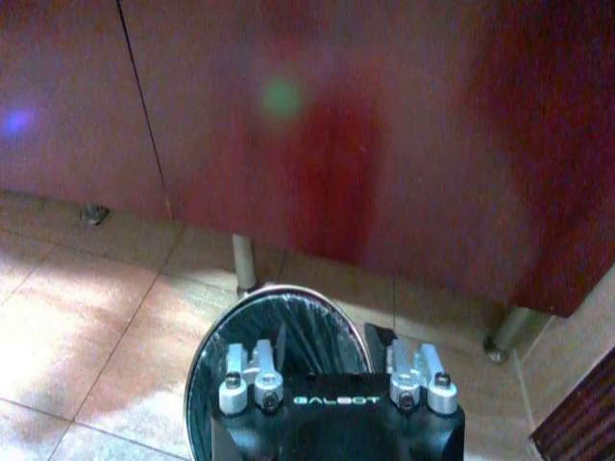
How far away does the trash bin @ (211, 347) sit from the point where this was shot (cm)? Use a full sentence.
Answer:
The camera is separated from the trash bin @ (211, 347) by 42.1 centimeters.
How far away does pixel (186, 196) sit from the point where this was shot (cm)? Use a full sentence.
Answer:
The camera is separated from pixel (186, 196) by 59.4 centimeters.
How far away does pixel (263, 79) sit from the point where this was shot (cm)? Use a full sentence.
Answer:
The camera is separated from pixel (263, 79) by 44.4 centimeters.
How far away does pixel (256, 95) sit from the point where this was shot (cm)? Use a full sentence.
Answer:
The camera is separated from pixel (256, 95) by 45.9 centimeters.
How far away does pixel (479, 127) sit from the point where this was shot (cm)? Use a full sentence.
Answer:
The camera is separated from pixel (479, 127) by 41.2 centimeters.
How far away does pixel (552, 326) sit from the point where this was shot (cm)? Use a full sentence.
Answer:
The camera is separated from pixel (552, 326) by 60.5 centimeters.
